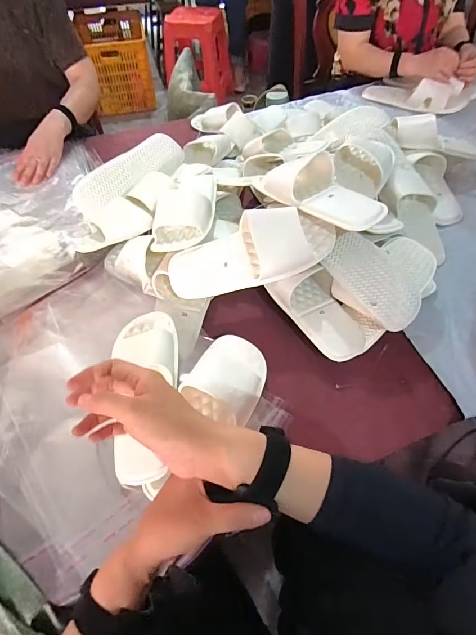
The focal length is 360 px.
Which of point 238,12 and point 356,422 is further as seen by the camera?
point 238,12

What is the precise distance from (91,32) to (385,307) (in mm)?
2687

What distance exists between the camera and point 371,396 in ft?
1.746

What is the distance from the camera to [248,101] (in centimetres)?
127.4

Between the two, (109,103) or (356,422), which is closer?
(356,422)

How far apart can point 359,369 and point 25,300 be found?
579 millimetres

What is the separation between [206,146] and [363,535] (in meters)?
0.830

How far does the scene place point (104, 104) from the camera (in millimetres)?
2036

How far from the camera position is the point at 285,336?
588mm

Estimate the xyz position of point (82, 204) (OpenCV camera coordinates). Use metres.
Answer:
(-0.309, -0.224, 0.711)

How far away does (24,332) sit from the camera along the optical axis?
0.590m

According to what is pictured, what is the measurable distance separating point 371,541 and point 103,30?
2.869m

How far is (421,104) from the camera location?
94.2cm

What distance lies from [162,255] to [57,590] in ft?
1.558

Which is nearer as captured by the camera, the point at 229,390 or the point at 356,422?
the point at 229,390

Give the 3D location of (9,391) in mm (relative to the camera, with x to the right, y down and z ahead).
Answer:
(-337, 109, 528)

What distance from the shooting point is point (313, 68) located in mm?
1362

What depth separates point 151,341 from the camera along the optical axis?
54.7 cm

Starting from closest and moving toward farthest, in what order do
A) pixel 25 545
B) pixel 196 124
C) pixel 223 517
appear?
pixel 223 517
pixel 25 545
pixel 196 124

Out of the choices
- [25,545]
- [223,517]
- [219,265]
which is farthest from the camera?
[219,265]

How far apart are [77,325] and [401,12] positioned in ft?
3.691

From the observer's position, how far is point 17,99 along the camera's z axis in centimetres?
89.1

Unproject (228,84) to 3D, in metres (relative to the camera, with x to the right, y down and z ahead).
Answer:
(-0.056, -1.331, 2.046)
